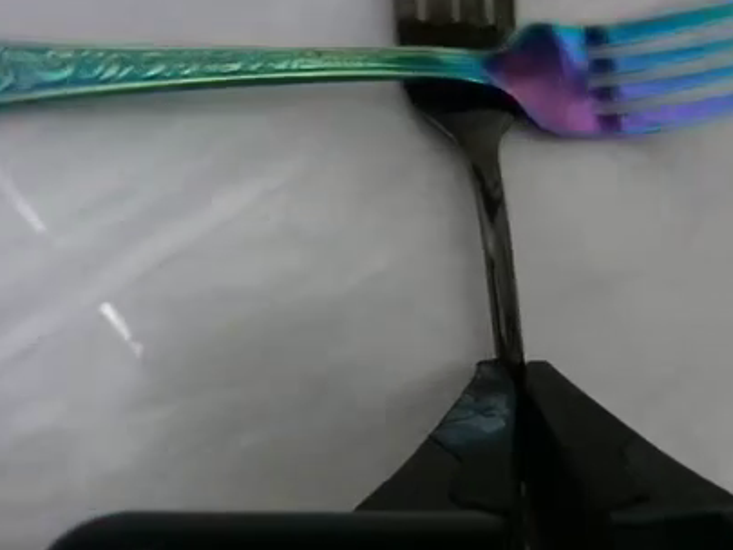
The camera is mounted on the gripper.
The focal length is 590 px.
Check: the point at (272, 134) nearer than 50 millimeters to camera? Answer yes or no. No.
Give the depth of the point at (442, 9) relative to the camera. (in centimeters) Approximately 10.2 centimeters.
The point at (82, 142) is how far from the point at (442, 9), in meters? Approximately 0.061 meters.
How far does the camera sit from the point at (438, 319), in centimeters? Approximately 9.6 centimeters.
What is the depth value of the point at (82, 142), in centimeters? Approximately 8.9 centimeters.
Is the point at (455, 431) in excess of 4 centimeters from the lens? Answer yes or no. Yes.
